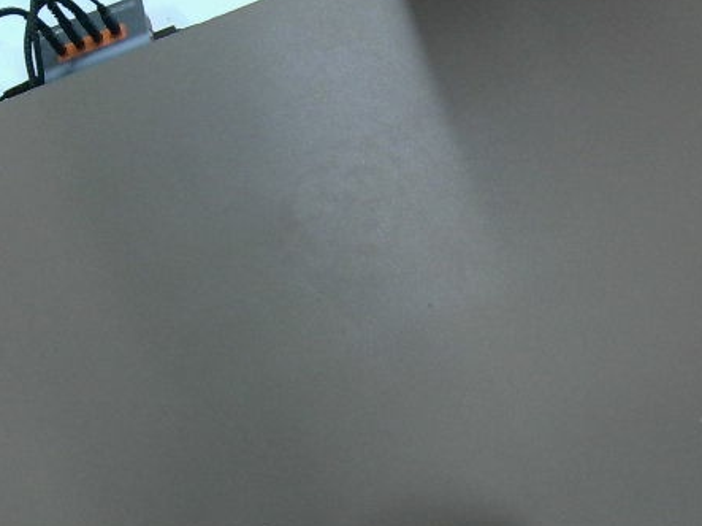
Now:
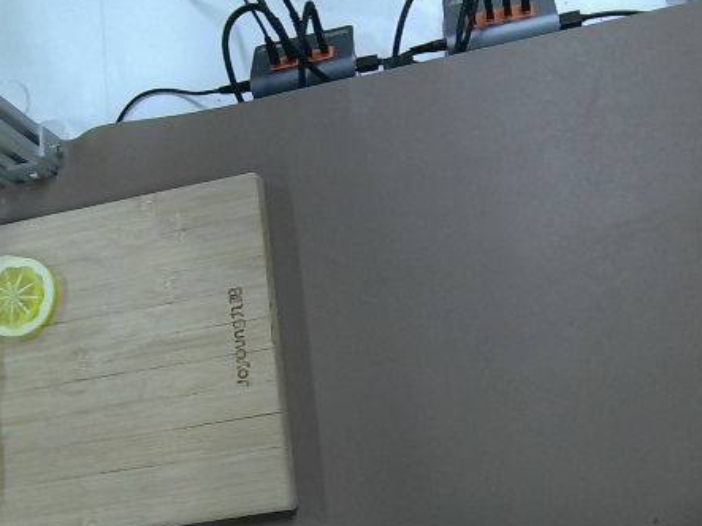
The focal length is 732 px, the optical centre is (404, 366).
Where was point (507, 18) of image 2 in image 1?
[99, 44]
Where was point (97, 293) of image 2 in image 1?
out of view
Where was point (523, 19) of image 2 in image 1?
[116, 43]
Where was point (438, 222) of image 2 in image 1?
[19, 281]
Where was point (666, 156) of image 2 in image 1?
[241, 170]
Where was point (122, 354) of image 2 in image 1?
out of view
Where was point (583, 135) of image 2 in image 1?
[156, 162]
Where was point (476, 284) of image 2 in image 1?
[68, 340]
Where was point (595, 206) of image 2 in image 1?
[178, 236]
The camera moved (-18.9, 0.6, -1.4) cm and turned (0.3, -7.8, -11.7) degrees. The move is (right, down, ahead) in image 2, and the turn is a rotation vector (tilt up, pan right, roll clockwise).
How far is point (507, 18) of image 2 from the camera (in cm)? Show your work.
In image 1: (99, 44)
Lens distortion: small
With the camera's turn undone = (99, 44) rotated by (-0.3, 7.8, 11.7) degrees = (277, 18)
Shift in x = 277 - 507 = -230 px
Pixels from centre = 277 - 404 = -127 px
Depth = (focal length · move right - pixels from centre · move ahead) / shift = (732 · (-18.9) - (-127) · (-1.4)) / (-230) = (-13834.8 - 177.8) / (-230) = -14012.6 / (-230) = 60.9 cm
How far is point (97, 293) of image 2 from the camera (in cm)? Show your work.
In image 1: out of view, so can't triangulate
Depth by eye ≈ 52.8 cm
